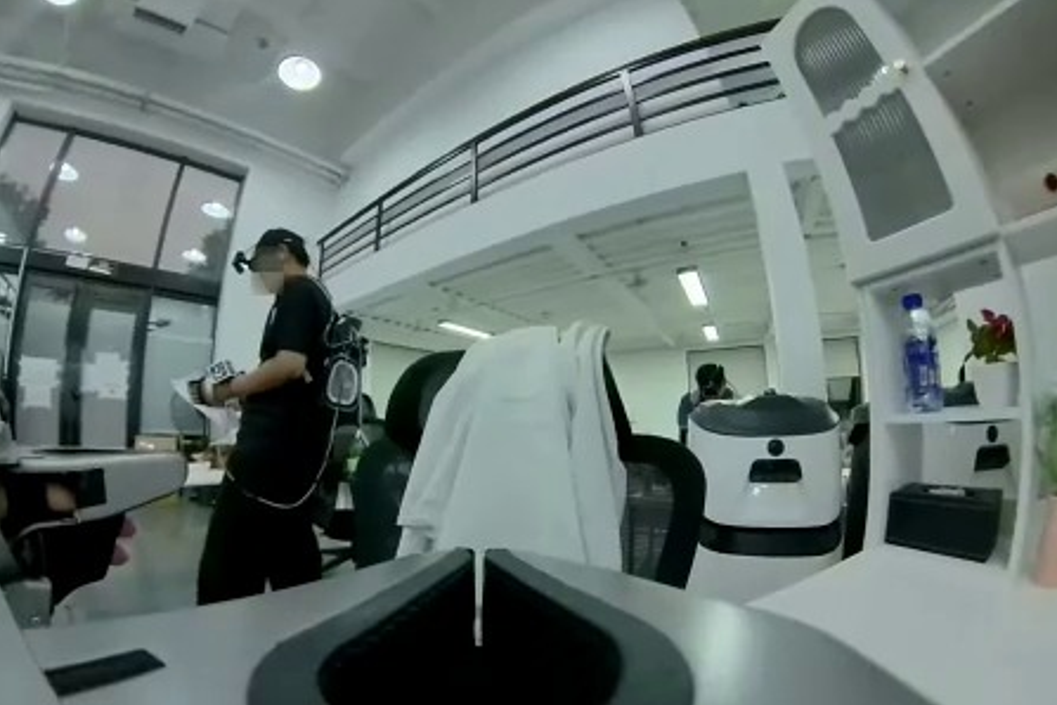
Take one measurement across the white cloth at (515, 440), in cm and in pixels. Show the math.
Physical span: about 24.3 cm
Edges: (425, 434), (618, 447)
Span in pixels = sqrt((618 - 425)^2 + (447 - 434)^2) = 193 px
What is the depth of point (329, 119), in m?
4.005
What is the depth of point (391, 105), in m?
3.895
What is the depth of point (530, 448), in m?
0.390
